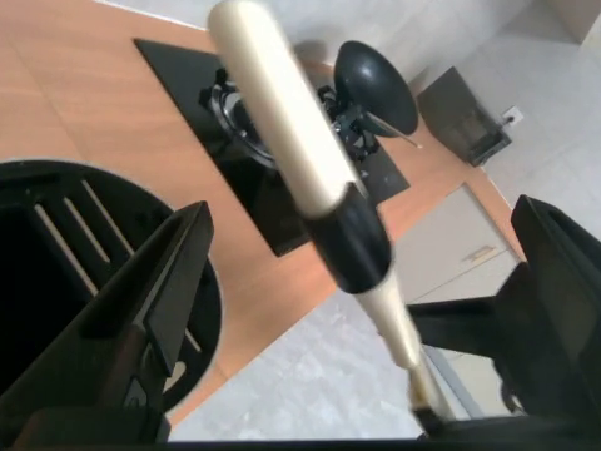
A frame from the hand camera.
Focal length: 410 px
Q: Could you check which is nearer to the camera, the spot at (359, 74) or the spot at (120, 123)?
1: the spot at (359, 74)
2: the spot at (120, 123)
A: 2
Q: Could you check if the spot at (247, 345) is closer to the camera than 90 centimetres?
1: No
2: Yes
A: 2
Q: Would you say the spot at (261, 227) sits under 30 centimetres away from the camera?
1: Yes
2: No
A: 2
